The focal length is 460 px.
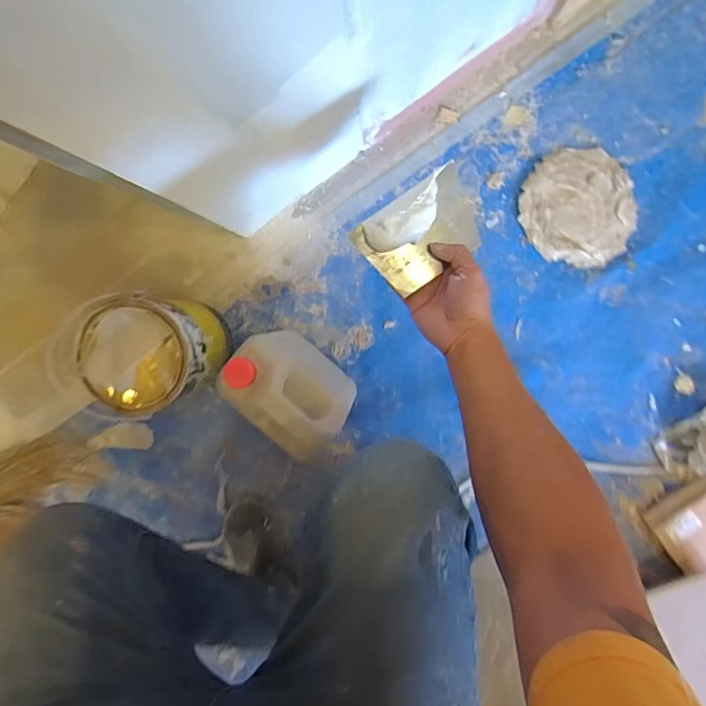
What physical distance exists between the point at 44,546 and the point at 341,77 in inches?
22.92

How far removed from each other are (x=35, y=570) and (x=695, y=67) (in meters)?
1.14

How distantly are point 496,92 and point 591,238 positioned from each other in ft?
0.95

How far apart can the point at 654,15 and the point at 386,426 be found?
0.80 metres

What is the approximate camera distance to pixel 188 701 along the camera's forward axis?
0.45m

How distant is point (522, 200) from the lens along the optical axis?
0.77 m

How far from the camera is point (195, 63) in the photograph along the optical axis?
1.356 feet

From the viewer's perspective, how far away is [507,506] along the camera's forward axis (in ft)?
1.26

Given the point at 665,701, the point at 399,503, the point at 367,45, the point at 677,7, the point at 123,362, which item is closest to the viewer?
the point at 665,701

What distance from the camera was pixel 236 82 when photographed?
443mm

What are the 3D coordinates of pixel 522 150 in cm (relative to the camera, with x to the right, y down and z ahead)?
(28.4, -33.9, 77.2)

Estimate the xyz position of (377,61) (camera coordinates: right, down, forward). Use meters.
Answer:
(0.029, -0.347, 0.548)

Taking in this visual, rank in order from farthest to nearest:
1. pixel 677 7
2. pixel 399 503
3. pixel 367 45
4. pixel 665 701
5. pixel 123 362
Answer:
pixel 677 7 > pixel 123 362 > pixel 367 45 > pixel 399 503 > pixel 665 701

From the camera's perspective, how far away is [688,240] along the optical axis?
0.77 metres

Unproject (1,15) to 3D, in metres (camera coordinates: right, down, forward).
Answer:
(-0.226, -0.217, 0.296)

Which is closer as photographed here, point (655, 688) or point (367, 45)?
point (655, 688)

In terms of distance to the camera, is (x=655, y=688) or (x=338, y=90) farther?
(x=338, y=90)

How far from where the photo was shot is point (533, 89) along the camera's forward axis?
2.508ft

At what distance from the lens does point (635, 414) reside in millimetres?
789

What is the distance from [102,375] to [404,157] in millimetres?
588

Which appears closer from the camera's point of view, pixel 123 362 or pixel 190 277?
pixel 123 362

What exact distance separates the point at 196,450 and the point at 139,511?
162mm

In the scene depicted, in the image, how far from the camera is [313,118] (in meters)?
0.58
